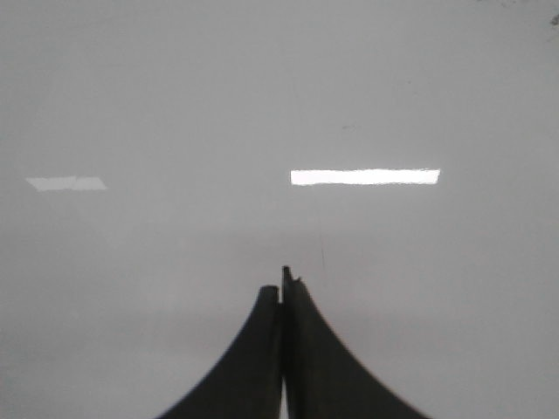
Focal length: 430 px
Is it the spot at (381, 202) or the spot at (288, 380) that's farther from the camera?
The spot at (381, 202)
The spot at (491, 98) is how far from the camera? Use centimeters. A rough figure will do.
30 cm
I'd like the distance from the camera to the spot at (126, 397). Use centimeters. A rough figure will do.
31 cm
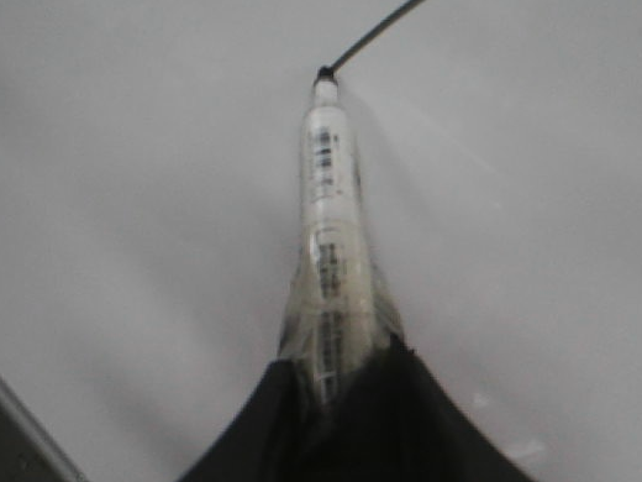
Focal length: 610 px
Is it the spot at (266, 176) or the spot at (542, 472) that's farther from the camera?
The spot at (266, 176)
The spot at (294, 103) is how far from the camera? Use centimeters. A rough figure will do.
18 cm
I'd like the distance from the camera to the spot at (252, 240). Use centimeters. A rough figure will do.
19 cm
